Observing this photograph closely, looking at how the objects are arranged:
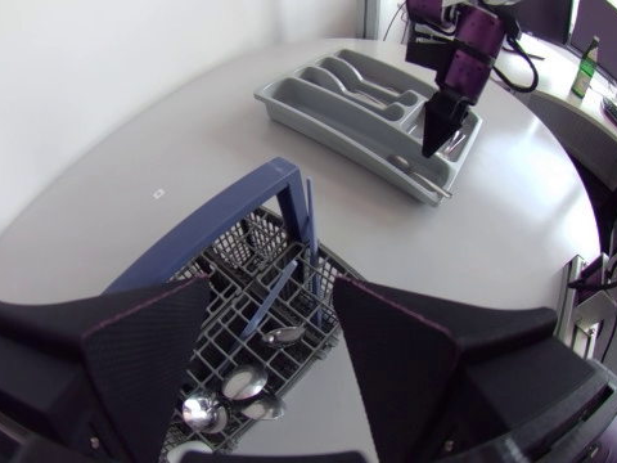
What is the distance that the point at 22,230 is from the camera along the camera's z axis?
374 mm

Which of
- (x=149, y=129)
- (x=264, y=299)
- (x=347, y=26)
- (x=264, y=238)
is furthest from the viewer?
(x=347, y=26)

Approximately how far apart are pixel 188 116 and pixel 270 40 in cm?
45.1

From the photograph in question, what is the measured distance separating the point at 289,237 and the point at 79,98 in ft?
1.836

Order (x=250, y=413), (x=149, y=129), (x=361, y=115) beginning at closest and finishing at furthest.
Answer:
(x=250, y=413) → (x=361, y=115) → (x=149, y=129)

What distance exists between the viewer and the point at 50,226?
15.01 inches

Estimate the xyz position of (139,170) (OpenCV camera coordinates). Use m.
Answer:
(-0.300, -0.107, 0.449)

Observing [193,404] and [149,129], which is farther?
[149,129]

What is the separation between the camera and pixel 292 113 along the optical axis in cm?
43.9

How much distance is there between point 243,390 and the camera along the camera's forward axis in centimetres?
15.3

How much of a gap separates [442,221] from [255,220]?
27.7 cm

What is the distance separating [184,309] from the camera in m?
0.080

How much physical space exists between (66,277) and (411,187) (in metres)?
0.533

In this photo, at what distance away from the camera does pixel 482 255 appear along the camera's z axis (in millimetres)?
359

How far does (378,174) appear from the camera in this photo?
425 millimetres

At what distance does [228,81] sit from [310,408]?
665 mm

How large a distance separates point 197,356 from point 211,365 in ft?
0.041

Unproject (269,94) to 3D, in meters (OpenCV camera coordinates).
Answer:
(-0.066, -0.247, 0.481)

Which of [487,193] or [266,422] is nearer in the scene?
[266,422]

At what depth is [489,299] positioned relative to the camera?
0.324m

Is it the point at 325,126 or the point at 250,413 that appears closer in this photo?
the point at 250,413

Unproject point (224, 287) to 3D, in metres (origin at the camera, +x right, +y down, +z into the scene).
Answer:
(-0.064, 0.044, 0.217)

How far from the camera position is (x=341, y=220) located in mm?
391
